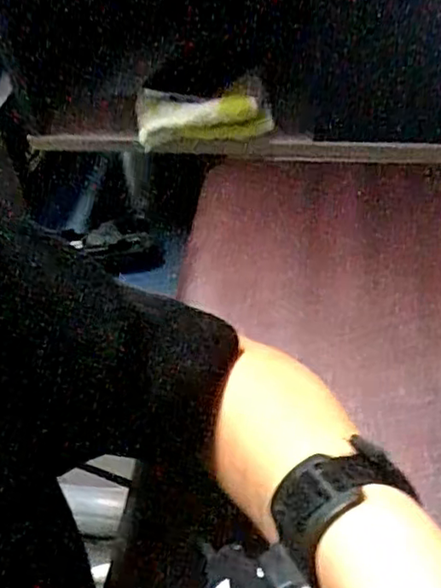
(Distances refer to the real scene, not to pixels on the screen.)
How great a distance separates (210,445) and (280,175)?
0.38 meters

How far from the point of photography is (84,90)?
645mm

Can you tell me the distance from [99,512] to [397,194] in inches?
16.36

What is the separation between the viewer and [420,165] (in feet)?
2.04

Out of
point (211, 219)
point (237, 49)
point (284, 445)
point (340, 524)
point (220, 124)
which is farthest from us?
point (211, 219)

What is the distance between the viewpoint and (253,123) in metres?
0.60

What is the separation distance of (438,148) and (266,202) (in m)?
0.18

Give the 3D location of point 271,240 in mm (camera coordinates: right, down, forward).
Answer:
(60, -63, 730)

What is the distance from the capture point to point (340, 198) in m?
0.66

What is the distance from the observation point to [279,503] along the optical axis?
0.825 feet

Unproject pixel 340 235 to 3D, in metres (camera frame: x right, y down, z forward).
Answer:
(0.134, -0.066, 0.698)

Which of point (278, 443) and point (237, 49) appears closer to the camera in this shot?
point (278, 443)

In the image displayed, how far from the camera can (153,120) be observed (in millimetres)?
605

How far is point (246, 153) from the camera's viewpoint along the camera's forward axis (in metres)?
0.63

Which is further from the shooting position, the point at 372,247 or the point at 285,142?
the point at 372,247

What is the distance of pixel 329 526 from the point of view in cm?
22.6

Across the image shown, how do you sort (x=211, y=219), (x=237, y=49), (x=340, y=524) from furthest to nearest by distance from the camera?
(x=211, y=219), (x=237, y=49), (x=340, y=524)

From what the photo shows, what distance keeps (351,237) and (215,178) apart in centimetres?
16.5

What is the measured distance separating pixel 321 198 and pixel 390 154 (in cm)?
8.6

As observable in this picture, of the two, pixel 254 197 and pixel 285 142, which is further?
pixel 254 197

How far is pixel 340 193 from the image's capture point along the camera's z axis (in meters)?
0.65

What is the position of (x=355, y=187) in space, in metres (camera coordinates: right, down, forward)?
(0.137, -0.109, 0.639)

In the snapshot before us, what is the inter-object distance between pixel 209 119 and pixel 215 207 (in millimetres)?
136
